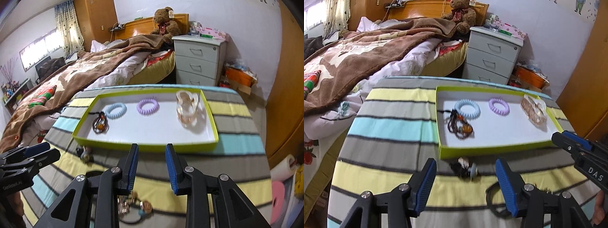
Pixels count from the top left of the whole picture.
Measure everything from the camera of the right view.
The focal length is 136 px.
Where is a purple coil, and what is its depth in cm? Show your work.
Position in the image: (498, 104)
Edges: (489, 100), (509, 113)
Span in the image = √((509 − 489)² + (113 − 100)²) = 24 px
Actual span ≈ 5.5 cm
Depth = focal length × actual span ÷ span in the image = 136 × 5.5 ÷ 24 = 31.2 cm
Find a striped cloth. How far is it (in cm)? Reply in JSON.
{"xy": [390, 128], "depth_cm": 21.7}
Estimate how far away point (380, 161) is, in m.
0.174
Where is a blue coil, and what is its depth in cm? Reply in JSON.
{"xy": [468, 108], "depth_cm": 28.6}
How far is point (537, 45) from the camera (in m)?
1.038
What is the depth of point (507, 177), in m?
0.089
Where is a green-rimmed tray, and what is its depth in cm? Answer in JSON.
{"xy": [489, 148], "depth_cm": 19.7}
